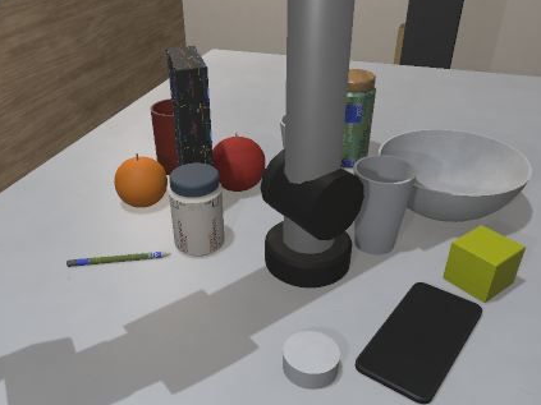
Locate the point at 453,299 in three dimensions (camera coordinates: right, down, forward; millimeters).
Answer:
(187, 100, 558)

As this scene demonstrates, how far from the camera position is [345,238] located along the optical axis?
60.2cm

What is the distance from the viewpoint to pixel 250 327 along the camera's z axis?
1.736ft

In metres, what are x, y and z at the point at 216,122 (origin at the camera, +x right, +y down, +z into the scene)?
(-0.099, -0.146, 0.964)

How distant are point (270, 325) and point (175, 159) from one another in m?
0.34

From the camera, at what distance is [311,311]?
1.809 ft

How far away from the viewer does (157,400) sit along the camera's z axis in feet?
1.48

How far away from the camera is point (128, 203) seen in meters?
0.70

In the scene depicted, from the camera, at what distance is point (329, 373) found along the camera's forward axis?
462mm

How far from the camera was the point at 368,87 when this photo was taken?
751 millimetres

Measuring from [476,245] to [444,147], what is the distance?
0.790 feet

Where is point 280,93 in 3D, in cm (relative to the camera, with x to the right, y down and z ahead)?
(1.9, -21.7, 107.8)

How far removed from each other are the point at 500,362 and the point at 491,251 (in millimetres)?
115

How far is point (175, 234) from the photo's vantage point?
61.9 cm

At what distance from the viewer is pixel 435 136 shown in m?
0.77
